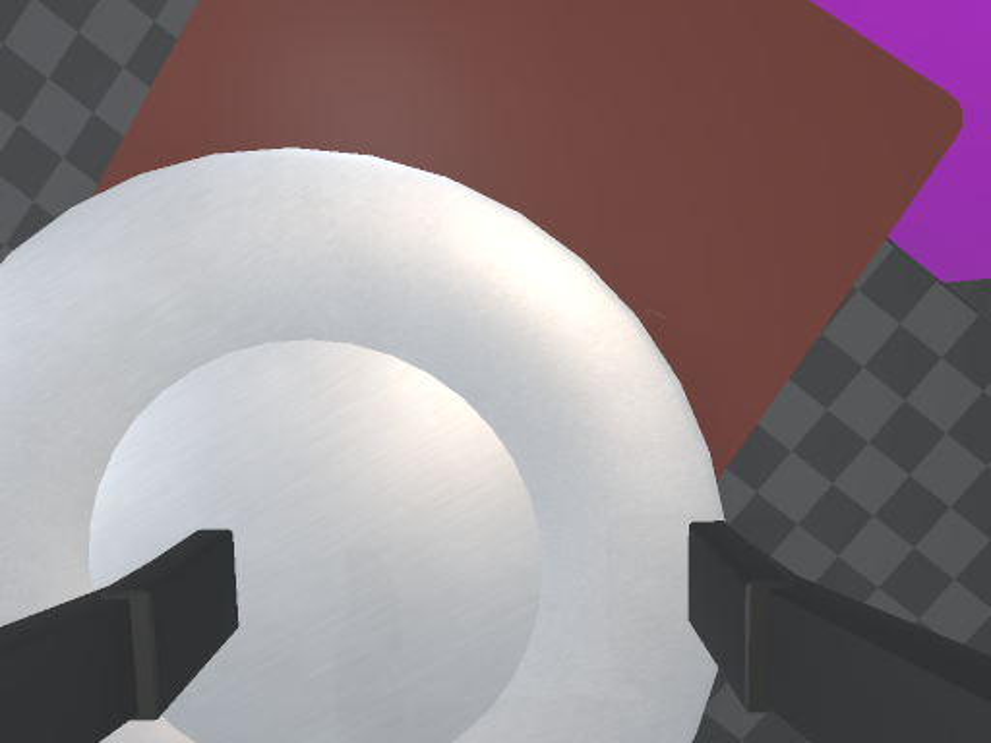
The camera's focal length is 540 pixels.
Identify the one nearer the gripper fingertips: the spot at pixel (x=753, y=304) or the plate near (x=357, y=455).
a: the spot at pixel (x=753, y=304)
b: the plate near (x=357, y=455)
b
What's the along-axis gap between the gripper tips and the spot at pixel (x=604, y=215)?
a: 12.3 in
b: 4.3 in
c: 2.5 in
d: 7.2 in
c
TCP to the spot at pixel (x=291, y=355), side/vertical/depth components?
a: left by 2.3 in, down by 1.8 in, forward by 2.4 in
b: left by 2.3 in, up by 1.8 in, forward by 2.4 in
c: right by 2.3 in, up by 1.8 in, forward by 2.4 in
d: right by 2.3 in, down by 1.8 in, forward by 2.4 in
b
